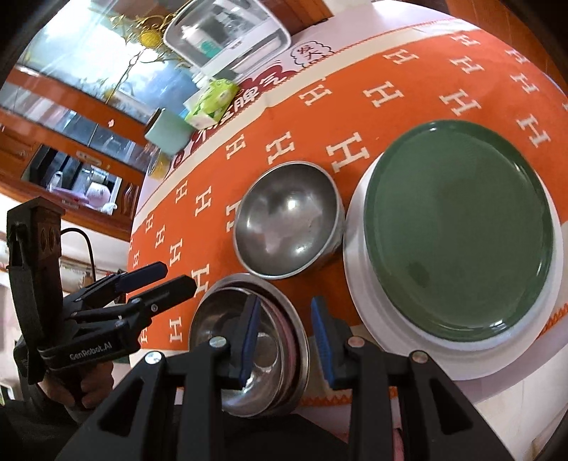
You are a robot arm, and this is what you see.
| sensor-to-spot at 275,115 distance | 33cm. |
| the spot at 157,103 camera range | 57cm. |
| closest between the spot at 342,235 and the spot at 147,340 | The spot at 342,235. |
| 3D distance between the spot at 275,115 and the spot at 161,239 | 36cm. |
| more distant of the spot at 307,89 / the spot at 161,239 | The spot at 161,239. |
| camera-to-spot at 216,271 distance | 30cm. |
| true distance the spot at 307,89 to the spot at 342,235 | 29cm. |
